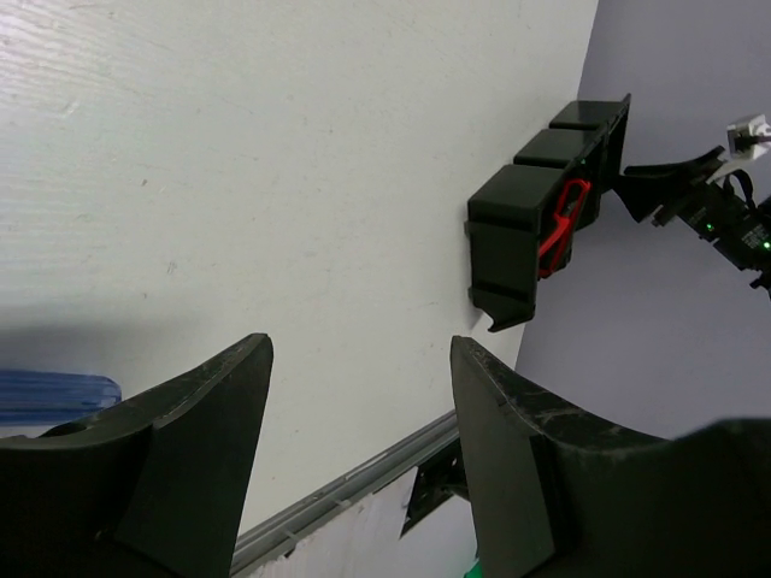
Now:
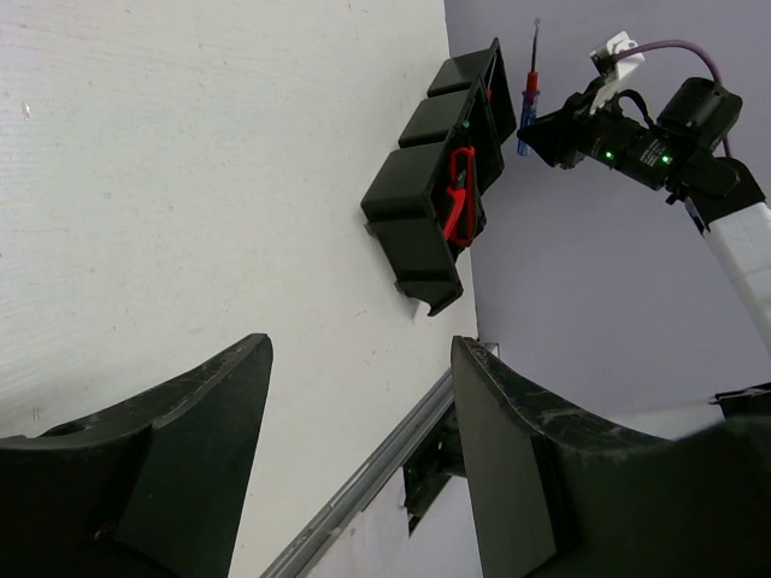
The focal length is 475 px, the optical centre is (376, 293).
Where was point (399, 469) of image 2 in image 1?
[414, 467]
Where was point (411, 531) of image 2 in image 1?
[403, 534]
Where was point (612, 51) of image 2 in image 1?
[753, 131]
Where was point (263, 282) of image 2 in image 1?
[371, 236]
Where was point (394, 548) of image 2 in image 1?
[386, 542]
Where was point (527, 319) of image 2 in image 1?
[565, 372]
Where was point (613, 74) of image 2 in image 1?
[745, 153]
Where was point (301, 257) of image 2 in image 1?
[407, 228]
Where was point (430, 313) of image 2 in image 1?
[491, 329]
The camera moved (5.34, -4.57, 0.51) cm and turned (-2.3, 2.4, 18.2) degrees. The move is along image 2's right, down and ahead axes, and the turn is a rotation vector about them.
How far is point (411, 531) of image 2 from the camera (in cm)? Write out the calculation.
In image 1: (403, 534)
Lens distortion: small
Corrected for the turn = (403, 534) rotated by (2.3, -2.4, -18.2) degrees = (452, 493)
Shift in x = 452 - 411 = 41 px
Pixels from centre = 452 - 376 = 76 px
Depth = (focal length * move right - pixels from centre * move ahead) / shift = (475 * 5.34 - 76 * 0.51) / 41 = (2536.5 - 38.76) / 41 = 2497.74 / 41 = 60.9 cm
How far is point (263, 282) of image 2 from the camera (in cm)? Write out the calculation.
In image 1: (371, 236)
Lens distortion: small
Corrected for the turn = (371, 236) rotated by (2.3, -2.4, -18.2) degrees = (331, 224)
Shift in x = 331 - 263 = 68 px
Pixels from centre = 331 - 376 = -45 px
Depth = (focal length * move right - pixels from centre * move ahead) / shift = (475 * 5.34 - (-45) * 0.51) / 68 = (2536.5 - (-22.95)) / 68 = 2559.45 / 68 = 37.6 cm
